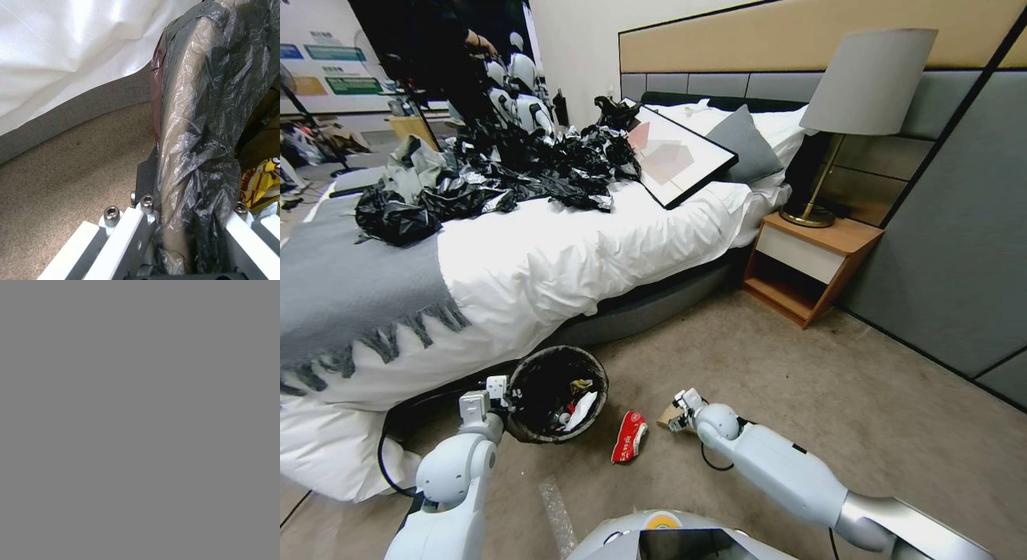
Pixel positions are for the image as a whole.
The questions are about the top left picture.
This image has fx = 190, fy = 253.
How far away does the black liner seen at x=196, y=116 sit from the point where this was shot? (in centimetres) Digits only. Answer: 9.7
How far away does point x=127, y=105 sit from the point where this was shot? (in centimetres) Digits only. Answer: 54.9
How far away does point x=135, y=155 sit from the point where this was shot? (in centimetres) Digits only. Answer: 48.8
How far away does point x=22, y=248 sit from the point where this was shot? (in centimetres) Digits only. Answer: 42.9
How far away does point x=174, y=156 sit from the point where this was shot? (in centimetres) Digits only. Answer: 9.4
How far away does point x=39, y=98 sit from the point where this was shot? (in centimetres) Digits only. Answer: 28.2
